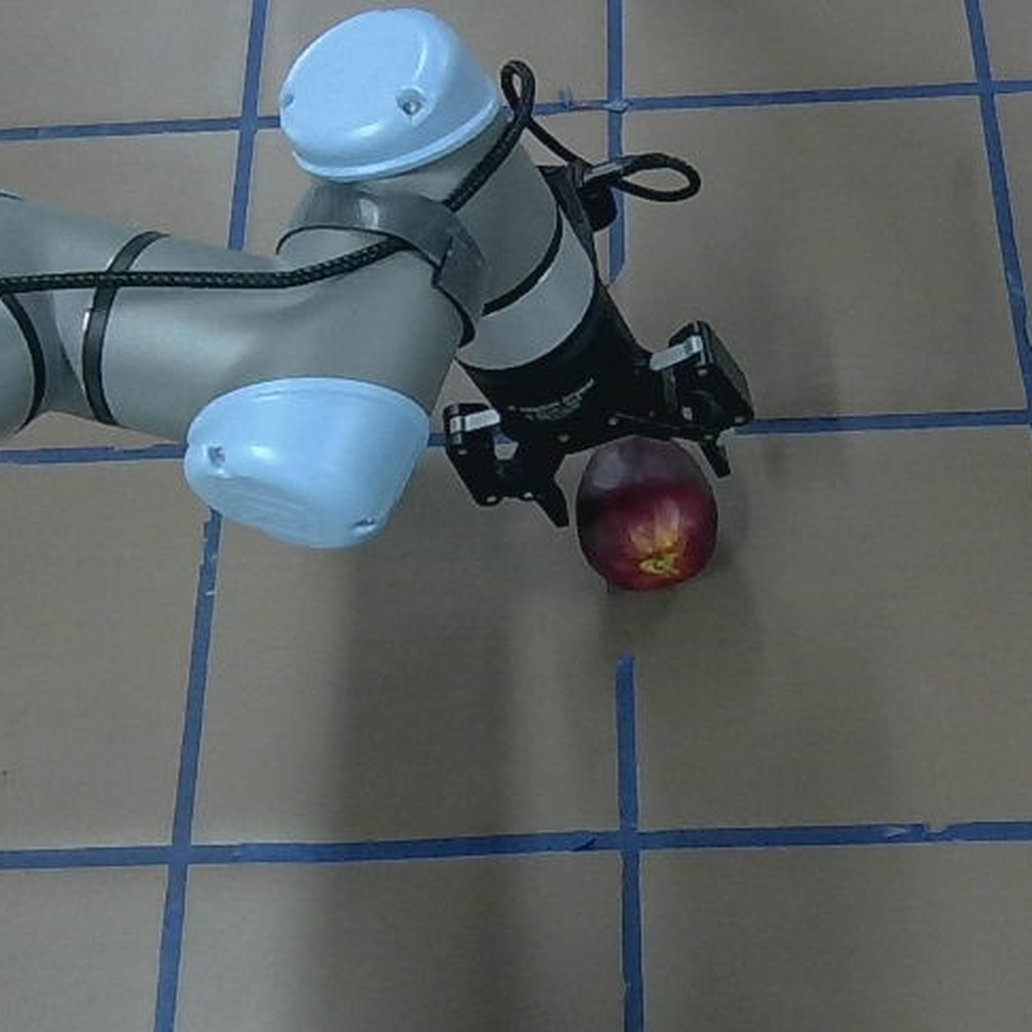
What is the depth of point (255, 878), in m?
0.79
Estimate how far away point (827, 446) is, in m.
0.87
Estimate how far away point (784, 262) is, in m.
0.93
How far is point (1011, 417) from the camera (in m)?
0.87
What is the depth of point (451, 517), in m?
0.87
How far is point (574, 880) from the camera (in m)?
0.78
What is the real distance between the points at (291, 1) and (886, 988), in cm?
74.4
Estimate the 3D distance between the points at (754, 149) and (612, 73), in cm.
11.4
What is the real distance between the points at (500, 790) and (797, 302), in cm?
34.5
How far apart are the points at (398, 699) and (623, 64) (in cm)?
45.2
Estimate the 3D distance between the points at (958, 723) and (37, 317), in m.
0.52
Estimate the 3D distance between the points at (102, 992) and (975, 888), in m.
0.46
